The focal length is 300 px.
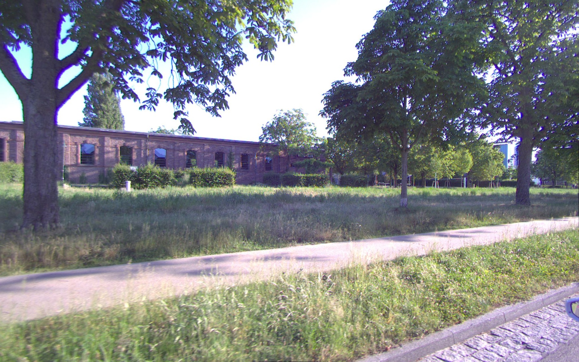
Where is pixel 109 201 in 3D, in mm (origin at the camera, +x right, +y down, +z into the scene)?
(-5608, 532, 9161)

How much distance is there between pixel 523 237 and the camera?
6.49 meters

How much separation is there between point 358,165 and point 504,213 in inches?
1726

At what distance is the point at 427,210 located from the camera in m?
10.1

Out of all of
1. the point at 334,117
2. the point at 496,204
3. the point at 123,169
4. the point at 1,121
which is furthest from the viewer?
the point at 1,121

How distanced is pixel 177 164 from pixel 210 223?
3536 centimetres

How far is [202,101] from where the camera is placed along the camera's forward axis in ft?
32.0

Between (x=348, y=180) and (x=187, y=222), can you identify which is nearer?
(x=187, y=222)

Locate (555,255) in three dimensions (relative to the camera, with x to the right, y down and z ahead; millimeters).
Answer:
(4939, 1295, 5554)

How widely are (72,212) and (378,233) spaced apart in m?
6.97

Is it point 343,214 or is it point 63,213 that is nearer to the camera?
point 63,213

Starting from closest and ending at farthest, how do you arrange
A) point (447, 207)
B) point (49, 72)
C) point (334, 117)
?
point (49, 72), point (334, 117), point (447, 207)

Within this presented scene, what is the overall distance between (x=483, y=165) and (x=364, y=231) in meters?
60.1

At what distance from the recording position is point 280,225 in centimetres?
688

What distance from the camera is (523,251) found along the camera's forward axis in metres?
5.76

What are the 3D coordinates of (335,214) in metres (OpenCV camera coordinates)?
(1.16, 0.80, 7.94)

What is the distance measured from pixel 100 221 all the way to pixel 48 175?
134 centimetres

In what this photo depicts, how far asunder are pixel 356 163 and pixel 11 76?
50684mm

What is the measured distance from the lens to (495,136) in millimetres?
18356

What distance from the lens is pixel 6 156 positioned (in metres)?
28.2

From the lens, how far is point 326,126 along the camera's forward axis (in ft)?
36.5

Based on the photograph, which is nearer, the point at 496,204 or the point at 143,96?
the point at 143,96

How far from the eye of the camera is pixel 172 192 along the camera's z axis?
10.7 meters
